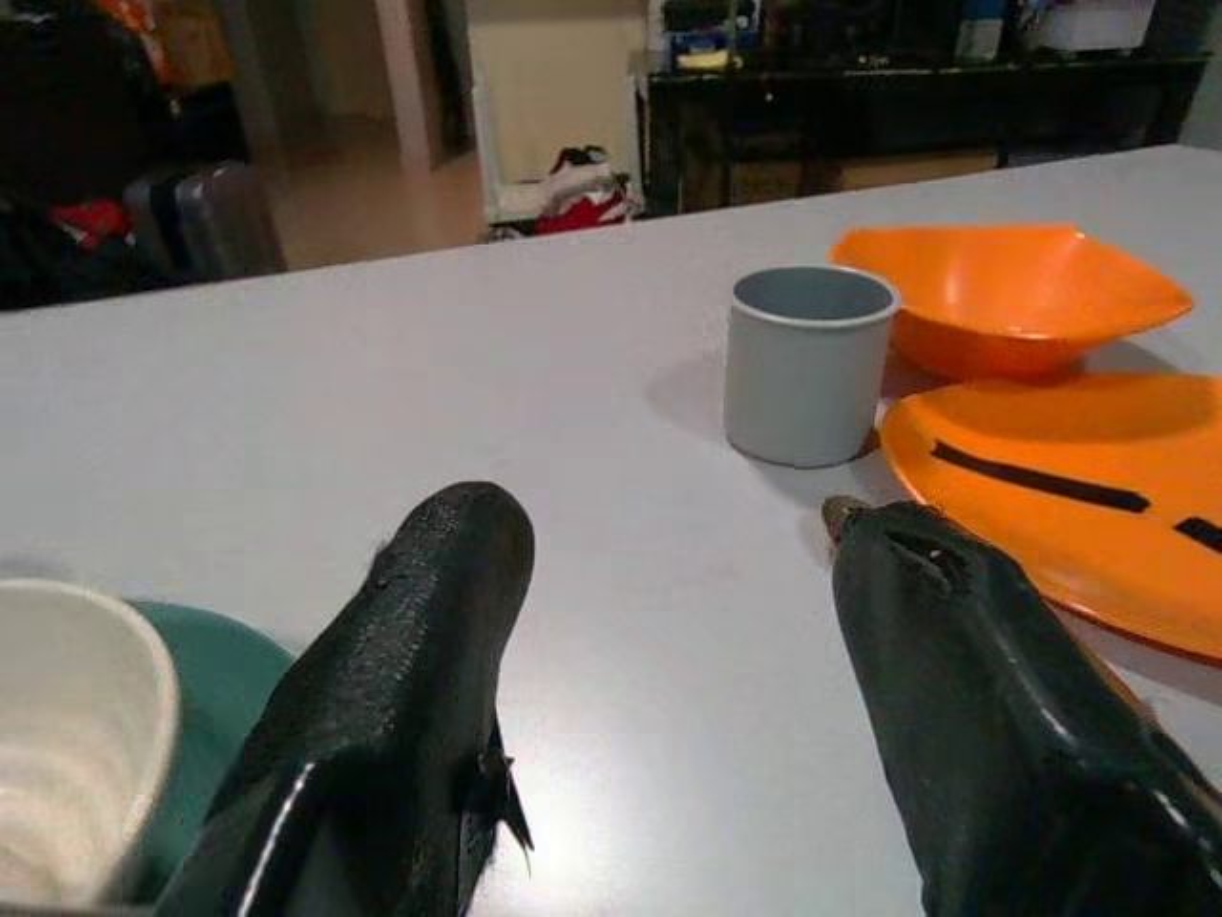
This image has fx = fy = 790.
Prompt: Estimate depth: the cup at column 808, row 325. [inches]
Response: Around 13.6 in

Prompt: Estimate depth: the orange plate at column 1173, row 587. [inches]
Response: Around 12.2 in

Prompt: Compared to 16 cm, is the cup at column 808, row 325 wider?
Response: No

